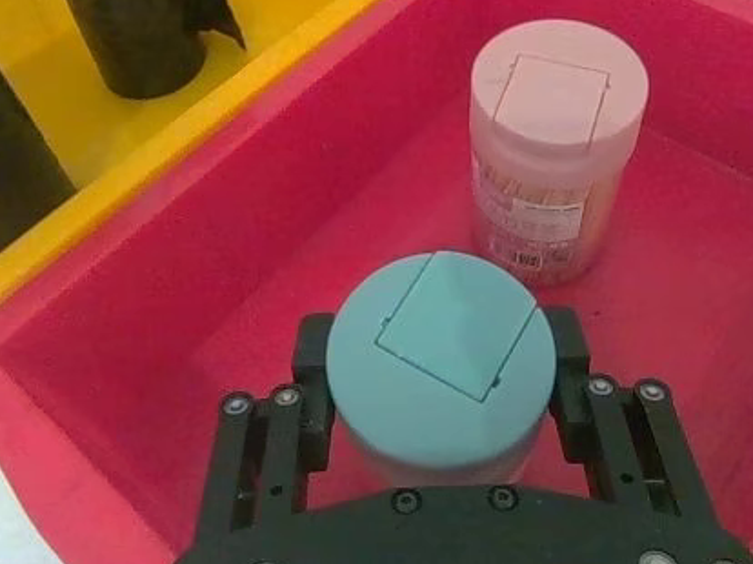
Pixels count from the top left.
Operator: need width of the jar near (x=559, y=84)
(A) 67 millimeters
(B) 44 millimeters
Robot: B
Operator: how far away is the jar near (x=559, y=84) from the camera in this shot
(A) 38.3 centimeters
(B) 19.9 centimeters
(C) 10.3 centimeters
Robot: B
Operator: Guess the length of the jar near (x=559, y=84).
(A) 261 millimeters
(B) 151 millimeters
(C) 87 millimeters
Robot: C
